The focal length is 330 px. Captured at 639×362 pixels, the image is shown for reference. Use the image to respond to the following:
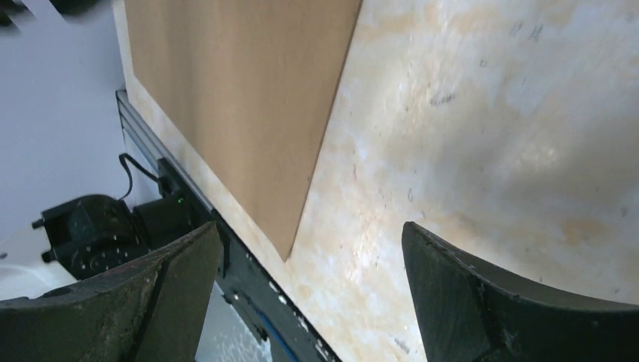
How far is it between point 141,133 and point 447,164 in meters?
0.539

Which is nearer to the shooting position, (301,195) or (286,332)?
(301,195)

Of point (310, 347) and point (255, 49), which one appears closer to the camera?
point (255, 49)

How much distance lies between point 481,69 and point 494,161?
0.120 ft

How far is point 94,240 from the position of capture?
333mm

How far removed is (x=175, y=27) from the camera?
1.063ft

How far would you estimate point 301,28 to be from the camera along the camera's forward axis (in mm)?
193

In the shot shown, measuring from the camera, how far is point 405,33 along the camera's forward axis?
145 millimetres

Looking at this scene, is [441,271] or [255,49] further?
[255,49]

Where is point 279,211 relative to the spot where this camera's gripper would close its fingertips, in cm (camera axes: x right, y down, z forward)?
(-2.9, 0.3, 12.5)

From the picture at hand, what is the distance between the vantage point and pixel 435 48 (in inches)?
5.39

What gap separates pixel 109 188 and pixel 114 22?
1.132 ft

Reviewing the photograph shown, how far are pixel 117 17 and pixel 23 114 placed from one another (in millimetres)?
228

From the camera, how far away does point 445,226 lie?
15.9 cm

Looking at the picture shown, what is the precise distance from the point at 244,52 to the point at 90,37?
0.432 m

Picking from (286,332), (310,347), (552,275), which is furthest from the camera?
(286,332)

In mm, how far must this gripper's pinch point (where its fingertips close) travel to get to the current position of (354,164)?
60

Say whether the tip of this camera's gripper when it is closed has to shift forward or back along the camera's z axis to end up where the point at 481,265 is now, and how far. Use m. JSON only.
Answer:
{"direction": "back", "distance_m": 0.055}

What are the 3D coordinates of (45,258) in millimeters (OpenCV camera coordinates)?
(-272, 74, 319)

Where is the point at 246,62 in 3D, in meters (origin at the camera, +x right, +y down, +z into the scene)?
(-0.056, -0.092, 0.247)

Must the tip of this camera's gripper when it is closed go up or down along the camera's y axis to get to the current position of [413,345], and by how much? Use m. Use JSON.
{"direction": "down", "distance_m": 0.080}

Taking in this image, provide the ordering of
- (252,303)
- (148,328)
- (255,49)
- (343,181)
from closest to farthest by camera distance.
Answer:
1. (148,328)
2. (343,181)
3. (255,49)
4. (252,303)

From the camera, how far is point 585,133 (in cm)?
10.8

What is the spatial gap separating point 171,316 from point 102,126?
0.640m

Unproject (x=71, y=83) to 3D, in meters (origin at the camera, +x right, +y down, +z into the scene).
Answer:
(-0.411, -0.166, 0.533)

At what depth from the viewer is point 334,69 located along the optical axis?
0.183 m

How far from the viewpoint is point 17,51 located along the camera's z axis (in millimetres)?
468
